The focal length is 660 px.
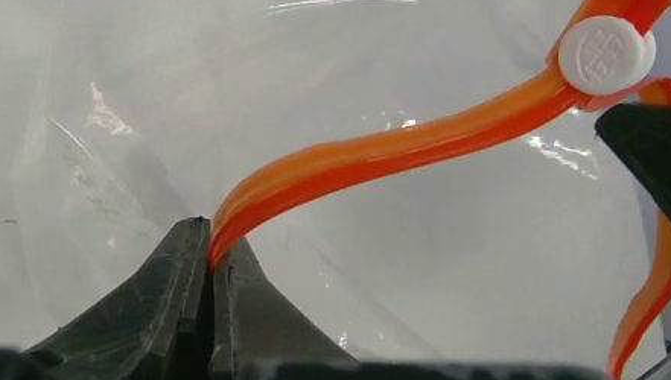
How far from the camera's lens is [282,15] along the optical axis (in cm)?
43.3

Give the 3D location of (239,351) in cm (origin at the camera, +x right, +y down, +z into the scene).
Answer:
(-1.1, 1.9, 7.7)

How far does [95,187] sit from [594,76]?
0.271 m

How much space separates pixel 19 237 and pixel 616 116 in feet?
0.904

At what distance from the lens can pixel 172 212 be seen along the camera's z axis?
0.379m

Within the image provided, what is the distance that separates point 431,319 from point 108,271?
0.262m

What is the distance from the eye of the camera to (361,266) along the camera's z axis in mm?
477

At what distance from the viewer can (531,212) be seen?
0.599m

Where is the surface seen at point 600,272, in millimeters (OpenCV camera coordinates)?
(240, 76, 655)

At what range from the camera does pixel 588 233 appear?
647mm

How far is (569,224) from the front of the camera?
63.1cm

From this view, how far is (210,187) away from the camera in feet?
1.298

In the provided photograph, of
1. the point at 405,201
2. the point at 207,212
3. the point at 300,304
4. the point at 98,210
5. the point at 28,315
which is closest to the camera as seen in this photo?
the point at 28,315

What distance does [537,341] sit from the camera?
0.597 m

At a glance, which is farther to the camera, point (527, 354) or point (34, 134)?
point (527, 354)

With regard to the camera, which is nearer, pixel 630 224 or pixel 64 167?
pixel 64 167

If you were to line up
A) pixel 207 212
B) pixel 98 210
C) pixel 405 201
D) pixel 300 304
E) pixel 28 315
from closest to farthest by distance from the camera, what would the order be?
pixel 28 315
pixel 98 210
pixel 207 212
pixel 300 304
pixel 405 201

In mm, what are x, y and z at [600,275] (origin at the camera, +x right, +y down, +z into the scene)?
(240, 78, 655)

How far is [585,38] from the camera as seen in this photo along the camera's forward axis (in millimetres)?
158

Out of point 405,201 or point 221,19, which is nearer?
point 221,19

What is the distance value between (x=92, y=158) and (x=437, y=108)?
0.275 m

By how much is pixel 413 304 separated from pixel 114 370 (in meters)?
0.454
